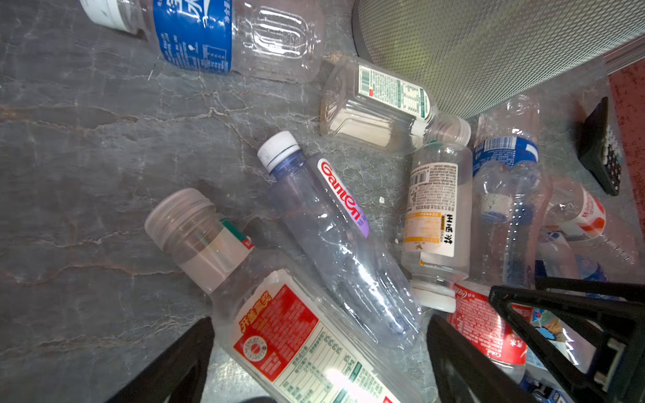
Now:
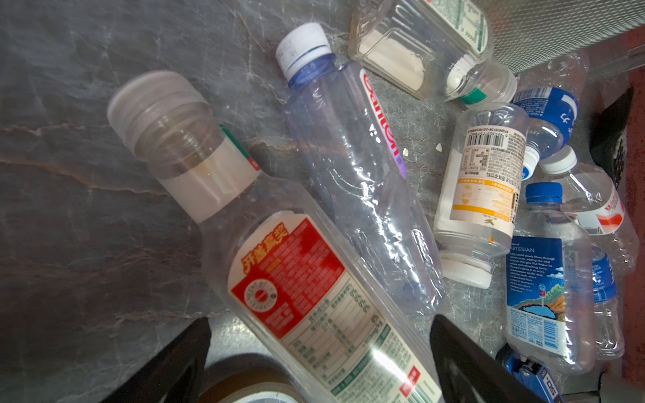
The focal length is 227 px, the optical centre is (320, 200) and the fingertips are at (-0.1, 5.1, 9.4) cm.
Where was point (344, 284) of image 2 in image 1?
[318, 332]
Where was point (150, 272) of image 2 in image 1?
[176, 335]
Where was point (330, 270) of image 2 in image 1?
[306, 322]
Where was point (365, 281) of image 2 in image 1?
[337, 327]
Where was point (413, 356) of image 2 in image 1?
[385, 388]
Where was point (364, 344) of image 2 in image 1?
[339, 381]
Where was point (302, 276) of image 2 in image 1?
[284, 330]
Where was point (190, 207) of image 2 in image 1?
[201, 282]
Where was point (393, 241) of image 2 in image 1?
[363, 288]
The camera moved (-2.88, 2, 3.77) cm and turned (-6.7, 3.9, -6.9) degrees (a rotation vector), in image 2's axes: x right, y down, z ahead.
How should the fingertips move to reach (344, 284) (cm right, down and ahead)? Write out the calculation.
Same point in image 1: (318, 332)
Lens distortion: small
Without the rotation = (318, 332) rotated by (6.7, -3.9, 6.9) degrees = (290, 297)
Disparity in x = 290 - 344 = -54 px
Pixels from centre = 290 - 320 = -30 px
Depth = (focal length * move right - pixels from centre * move ahead) / disparity = (227 * (-2.88) - (-30) * 3.77) / (-54) = (-653.76 - (-113.1)) / (-54) = -540.66 / (-54) = 10.0 cm
Right of the camera ~ 1.1 cm
Down from the camera ~ 3.5 cm
From the fingertips = (right, down, depth) - fingertips = (1.1, 3.5, 10.0) - (-0.1, 5.1, 9.4) = (1.2, -1.6, 0.6) cm
Is that point where the fingertips would close? maybe
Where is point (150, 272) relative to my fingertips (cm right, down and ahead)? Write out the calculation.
Same point in image 1: (176, 335)
Lens distortion: small, but non-square pixels can throw off triangulation
Depth by eye ~ 12.4 cm
Right of the camera ~ -9.3 cm
Down from the camera ~ 3.7 cm
From the fingertips = (right, down, depth) - fingertips = (-9.3, 3.7, 12.4) - (-0.1, 5.1, 9.4) = (-9.2, -1.4, 3.0) cm
Is that point where the fingertips would close? no
